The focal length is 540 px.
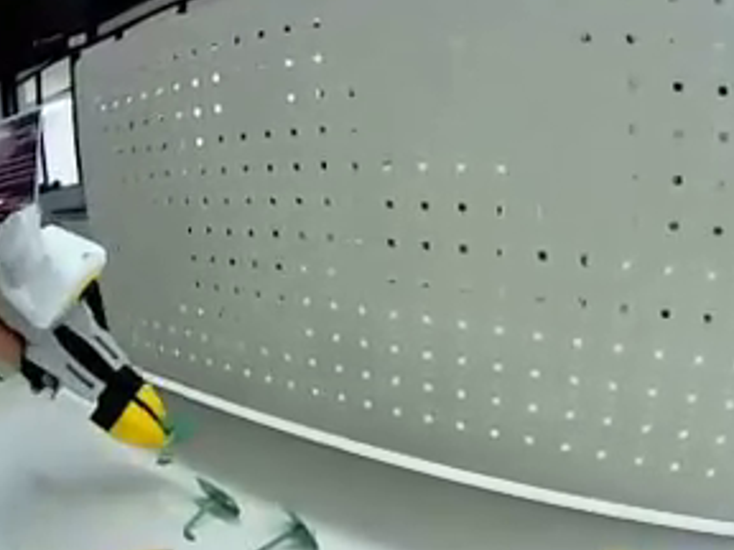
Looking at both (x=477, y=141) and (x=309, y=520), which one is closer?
(x=477, y=141)

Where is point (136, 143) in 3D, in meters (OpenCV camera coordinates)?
(-0.225, -0.131, 0.484)

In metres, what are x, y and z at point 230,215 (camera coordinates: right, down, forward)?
(-0.113, -0.050, 0.438)

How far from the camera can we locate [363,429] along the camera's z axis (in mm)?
423

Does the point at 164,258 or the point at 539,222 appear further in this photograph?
the point at 164,258

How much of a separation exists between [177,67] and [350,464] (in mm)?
371

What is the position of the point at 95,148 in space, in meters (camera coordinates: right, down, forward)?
(-0.296, -0.141, 0.526)

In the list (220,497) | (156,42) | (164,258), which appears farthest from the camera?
(164,258)

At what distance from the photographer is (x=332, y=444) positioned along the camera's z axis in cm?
44.3

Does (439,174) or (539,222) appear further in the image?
(439,174)

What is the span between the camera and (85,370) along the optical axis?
0.35 meters

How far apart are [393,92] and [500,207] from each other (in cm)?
10.1

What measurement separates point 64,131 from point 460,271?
17.123 feet

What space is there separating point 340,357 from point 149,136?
277 millimetres

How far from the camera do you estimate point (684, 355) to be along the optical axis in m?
0.28

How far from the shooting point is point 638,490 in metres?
0.31

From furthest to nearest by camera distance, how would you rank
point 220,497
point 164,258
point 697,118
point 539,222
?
point 164,258 → point 220,497 → point 539,222 → point 697,118

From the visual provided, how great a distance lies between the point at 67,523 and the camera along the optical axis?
0.34 metres

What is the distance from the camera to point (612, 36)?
255 millimetres

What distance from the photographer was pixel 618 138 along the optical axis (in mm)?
270

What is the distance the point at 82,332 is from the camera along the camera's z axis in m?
0.37

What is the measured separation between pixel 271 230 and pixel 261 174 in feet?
0.15

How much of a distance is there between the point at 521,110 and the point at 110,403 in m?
0.34
